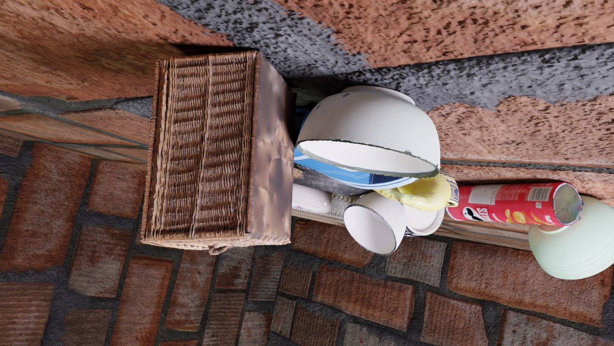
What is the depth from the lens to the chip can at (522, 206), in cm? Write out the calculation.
Edges: (446, 208), (582, 208)
True size across the line of sight ~ 23.8 cm
Size in the image = 582 - 446 = 136 px
Focal length ~ 440 px
Distance from the camera = focal length * true size / size in the image = 440 * 23.8 / 136 = 77.0 cm
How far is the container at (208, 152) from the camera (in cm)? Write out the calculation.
Edges: (215, 53), (215, 254)
True size across the line of sight ~ 20.6 cm
Size in the image = 254 - 53 = 201 px
Distance from the camera = focal length * true size / size in the image = 440 * 20.6 / 201 = 45.1 cm
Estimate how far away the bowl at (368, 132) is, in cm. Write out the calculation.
Edges: (299, 132), (440, 159)
True size across the line of sight ~ 15.5 cm
Size in the image = sqrt((440 - 299)**2 + (159 - 132)**2) = 144 px
Distance from the camera = focal length * true size / size in the image = 440 * 15.5 / 144 = 47.4 cm
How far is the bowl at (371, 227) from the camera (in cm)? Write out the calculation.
Edges: (343, 222), (407, 222)
True size across the line of sight ~ 11.6 cm
Size in the image = 407 - 343 = 64 px
Distance from the camera = focal length * true size / size in the image = 440 * 11.6 / 64 = 79.8 cm
